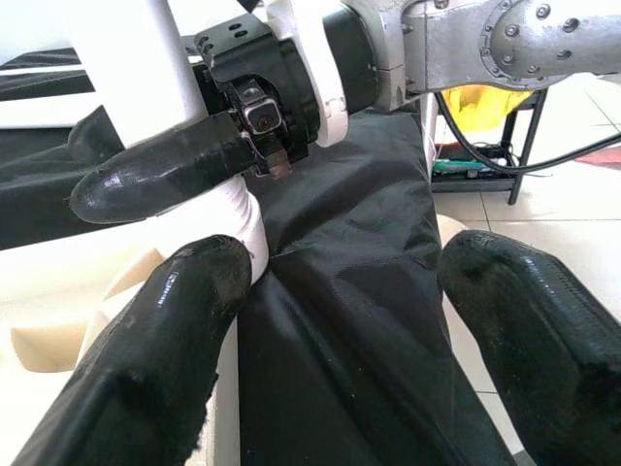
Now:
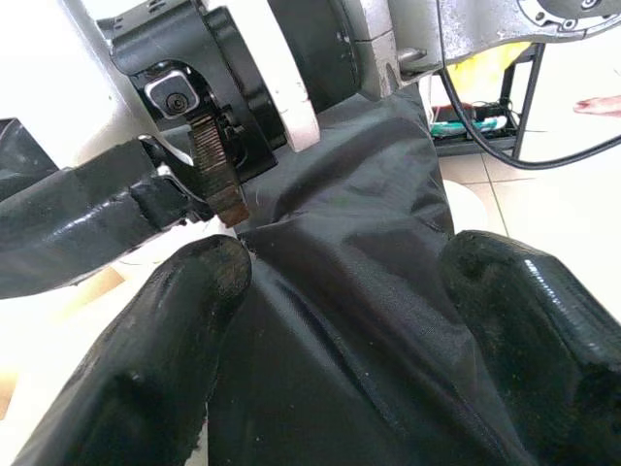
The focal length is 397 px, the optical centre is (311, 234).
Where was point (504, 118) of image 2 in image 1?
[504, 160]
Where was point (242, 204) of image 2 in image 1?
moved
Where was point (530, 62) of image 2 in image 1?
[531, 110]
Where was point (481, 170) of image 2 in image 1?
[480, 209]
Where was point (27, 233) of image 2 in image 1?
moved
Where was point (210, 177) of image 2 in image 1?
moved
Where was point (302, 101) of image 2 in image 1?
moved
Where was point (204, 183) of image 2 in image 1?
moved
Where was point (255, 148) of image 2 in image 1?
moved
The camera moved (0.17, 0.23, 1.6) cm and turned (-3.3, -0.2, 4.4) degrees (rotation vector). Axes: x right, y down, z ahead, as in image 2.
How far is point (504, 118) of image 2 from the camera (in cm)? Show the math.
In image 1: (504, 160)
Lens distortion: small
Corrected for the turn = (504, 160) rotated by (3.3, 0.2, -4.4) degrees = (501, 121)
Shift in x = 501 - 504 = -3 px, too small to triangulate
Depth by eye ~ 88.2 cm
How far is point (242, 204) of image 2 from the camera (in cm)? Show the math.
In image 1: it moved, so can't triangulate
Depth by eye ~ 8.7 cm
